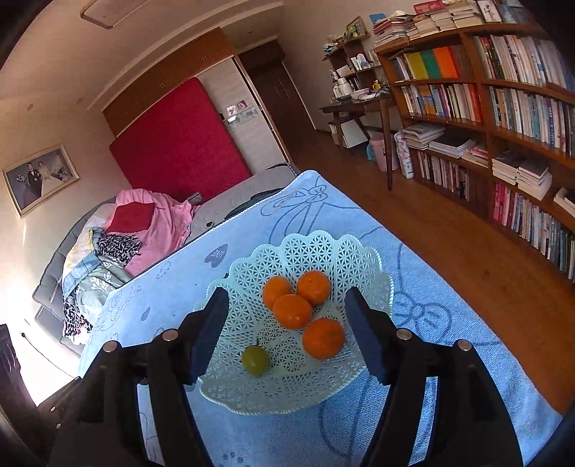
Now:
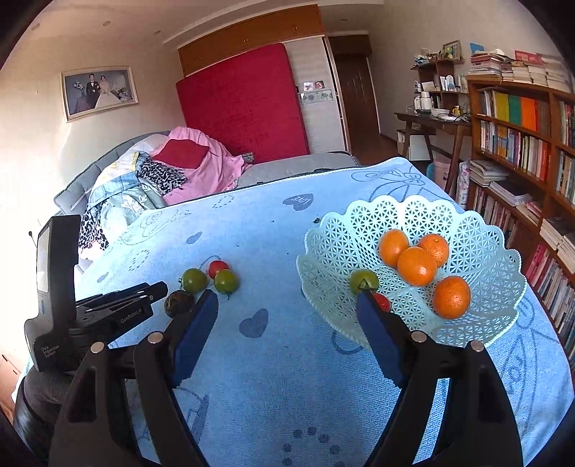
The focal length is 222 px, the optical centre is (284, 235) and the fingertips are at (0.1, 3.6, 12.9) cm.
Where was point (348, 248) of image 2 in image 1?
[238, 304]
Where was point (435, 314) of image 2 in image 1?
[310, 355]
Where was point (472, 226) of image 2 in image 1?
[351, 250]
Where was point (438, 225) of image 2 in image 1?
[320, 256]
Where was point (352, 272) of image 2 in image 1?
[245, 326]
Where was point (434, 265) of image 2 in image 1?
[306, 308]
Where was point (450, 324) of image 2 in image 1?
[328, 361]
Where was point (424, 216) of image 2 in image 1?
[304, 251]
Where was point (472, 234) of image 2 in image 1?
[352, 258]
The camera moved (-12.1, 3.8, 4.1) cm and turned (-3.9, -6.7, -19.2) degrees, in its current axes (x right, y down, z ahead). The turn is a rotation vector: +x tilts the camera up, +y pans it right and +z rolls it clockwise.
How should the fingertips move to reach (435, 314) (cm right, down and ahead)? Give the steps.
In image 1: (310, 355)
Lens distortion: too large to triangulate
Depth by eye: about 15.7 cm
Right of the camera: about 13.6 cm
Down from the camera: about 7.1 cm
From the fingertips = (right, down, depth) - fingertips = (13.6, 7.1, 15.7) - (0.1, 3.6, 12.9) = (13.5, 3.5, 2.8) cm
Between the fingers? no
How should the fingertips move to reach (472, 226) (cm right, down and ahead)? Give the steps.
In image 1: (351, 250)
Lens distortion: too large to triangulate
Depth by eye: about 18.4 cm
Right of the camera: about 21.3 cm
Down from the camera: about -1.1 cm
From the fingertips = (right, down, depth) - fingertips = (21.3, -1.1, 18.4) - (0.1, 3.6, 12.9) = (21.2, -4.7, 5.5) cm
Between the fingers? no
